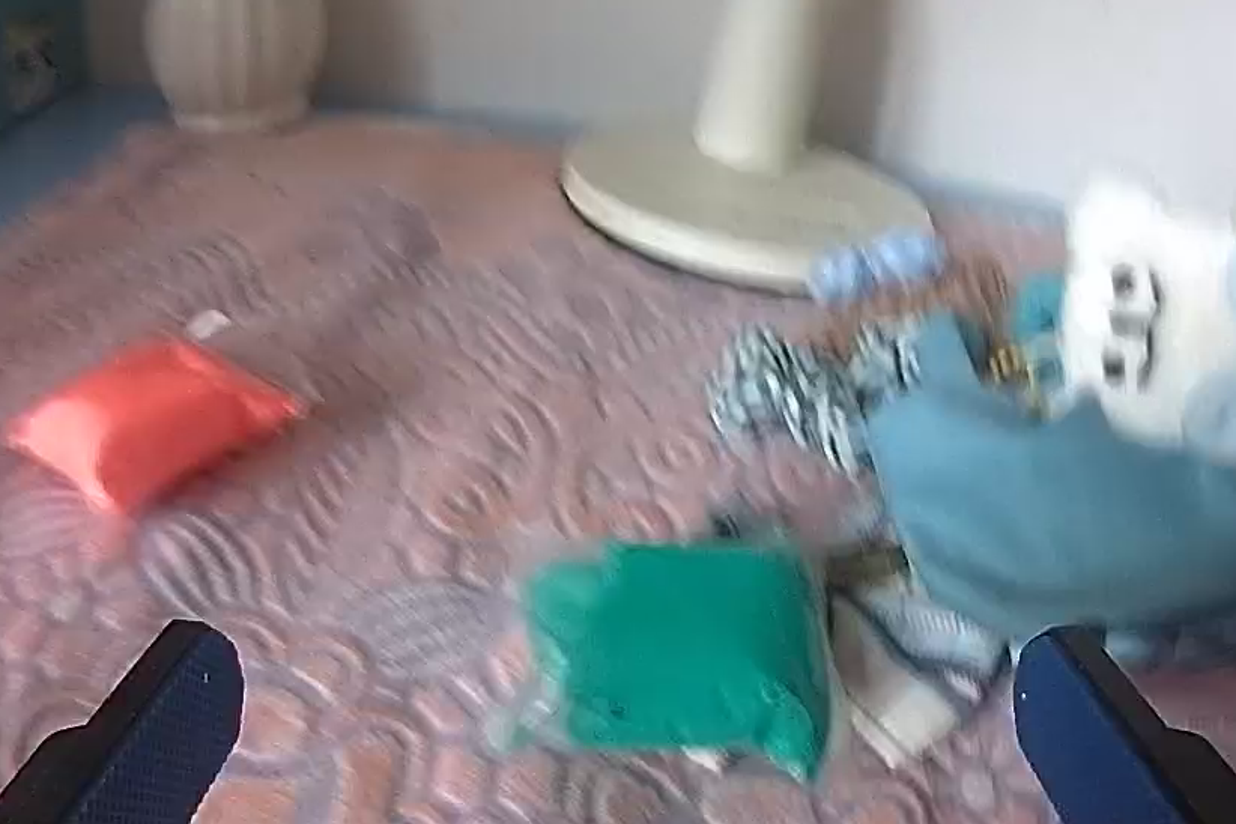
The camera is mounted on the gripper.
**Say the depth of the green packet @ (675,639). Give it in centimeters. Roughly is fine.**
15

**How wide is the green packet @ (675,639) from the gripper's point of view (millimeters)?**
39

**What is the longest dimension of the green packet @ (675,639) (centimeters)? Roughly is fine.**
6

